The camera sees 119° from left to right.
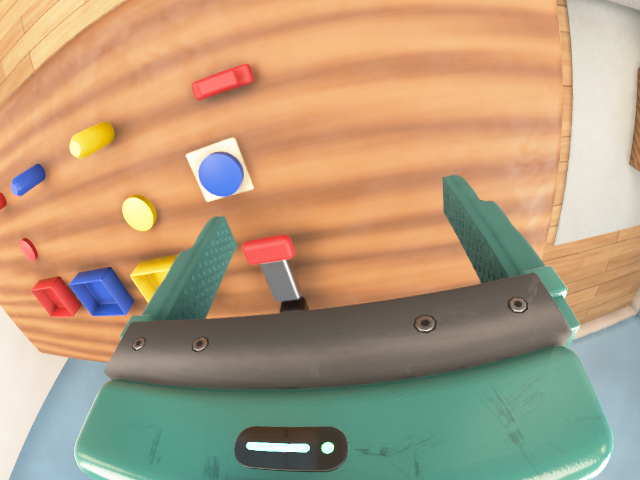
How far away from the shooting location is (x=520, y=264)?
0.08 metres

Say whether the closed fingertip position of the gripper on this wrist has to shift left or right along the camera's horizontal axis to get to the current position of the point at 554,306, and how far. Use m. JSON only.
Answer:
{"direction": "right", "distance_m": 0.043}

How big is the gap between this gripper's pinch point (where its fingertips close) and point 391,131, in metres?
0.14

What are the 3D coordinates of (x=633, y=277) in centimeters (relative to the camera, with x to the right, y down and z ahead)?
(220.0, 26.3, 134.0)

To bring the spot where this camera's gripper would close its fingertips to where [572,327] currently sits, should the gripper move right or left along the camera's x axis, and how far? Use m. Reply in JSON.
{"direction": "right", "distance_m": 0.057}

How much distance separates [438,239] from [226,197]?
0.23m

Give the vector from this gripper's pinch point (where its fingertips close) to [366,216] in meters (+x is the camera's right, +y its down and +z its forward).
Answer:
(0.040, -0.010, 0.153)

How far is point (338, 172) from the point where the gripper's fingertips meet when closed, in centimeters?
13.7

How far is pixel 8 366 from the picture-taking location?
2.916 ft

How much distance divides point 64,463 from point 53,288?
1846 millimetres

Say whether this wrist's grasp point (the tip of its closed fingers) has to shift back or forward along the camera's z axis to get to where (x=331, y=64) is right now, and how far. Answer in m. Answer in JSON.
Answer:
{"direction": "forward", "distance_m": 0.073}

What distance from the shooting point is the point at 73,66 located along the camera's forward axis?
214mm

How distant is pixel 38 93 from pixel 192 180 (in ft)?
0.80

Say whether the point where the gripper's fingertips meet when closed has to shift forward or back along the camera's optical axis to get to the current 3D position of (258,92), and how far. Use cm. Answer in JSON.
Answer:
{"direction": "forward", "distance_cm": 8.9}

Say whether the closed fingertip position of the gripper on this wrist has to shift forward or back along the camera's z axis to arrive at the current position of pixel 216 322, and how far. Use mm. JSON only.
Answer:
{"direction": "back", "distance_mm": 81}

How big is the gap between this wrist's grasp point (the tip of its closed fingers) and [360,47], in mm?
159

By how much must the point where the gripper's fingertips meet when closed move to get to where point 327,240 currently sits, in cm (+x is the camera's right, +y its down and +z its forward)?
(0.1, 1.4, 17.1)

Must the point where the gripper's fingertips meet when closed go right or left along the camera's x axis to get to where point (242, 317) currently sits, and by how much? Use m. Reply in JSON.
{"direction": "left", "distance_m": 0.025}

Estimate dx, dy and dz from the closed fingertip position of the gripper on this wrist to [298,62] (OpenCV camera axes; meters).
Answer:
(-0.024, -0.133, 0.073)

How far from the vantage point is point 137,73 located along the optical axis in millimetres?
227
